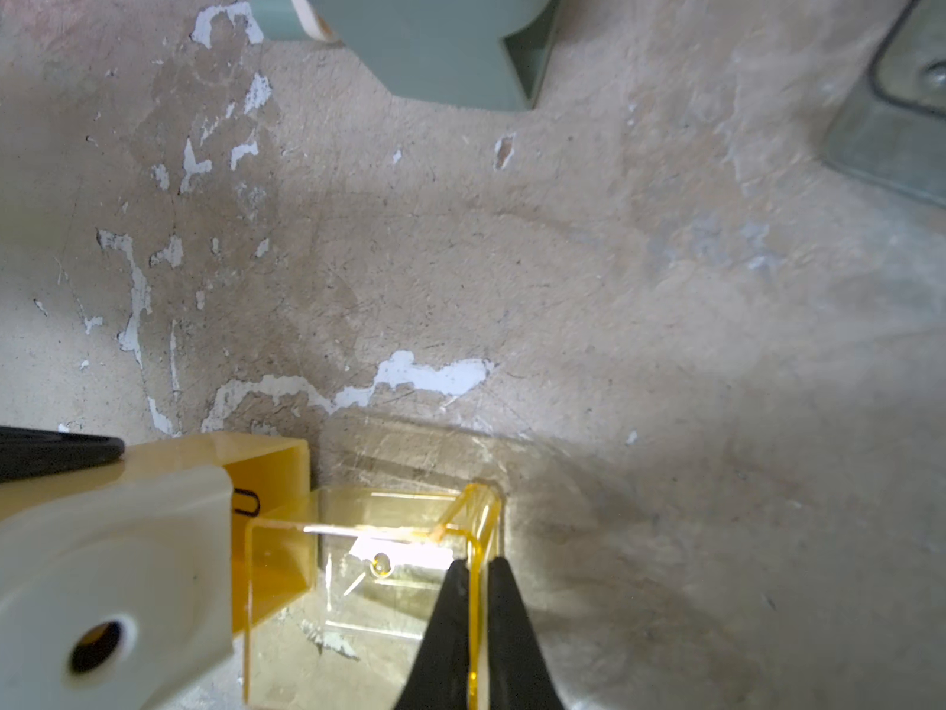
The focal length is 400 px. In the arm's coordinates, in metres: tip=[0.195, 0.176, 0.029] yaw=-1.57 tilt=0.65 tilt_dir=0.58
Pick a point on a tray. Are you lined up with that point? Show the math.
Tray: pixel (376, 553)
Where the gripper would land, going straight down: (505, 546)
Error right in the picture ≈ -0.043 m
Error up in the picture ≈ -0.008 m
Picture right, in the arm's axes = (cos(yaw), sin(yaw)) = (cos(-1.57), sin(-1.57)) = (0.001, -1.000)
Picture up, in the arm's axes = (-sin(yaw), cos(yaw)) = (1.000, 0.001)
Move = error right · picture right + error up · picture up = -0.043 · (0.001, -1.000) + (-0.008) · (1.000, 0.001) = (-0.008, 0.043) m
New position = tip + move = (0.195, 0.176) + (-0.008, 0.043) = (0.187, 0.219) m
Length of the move = √((-0.008)² + 0.043²) = 0.044 m
Lined up (within 0.02 m)? 0.044 ≥ 0.02, so no
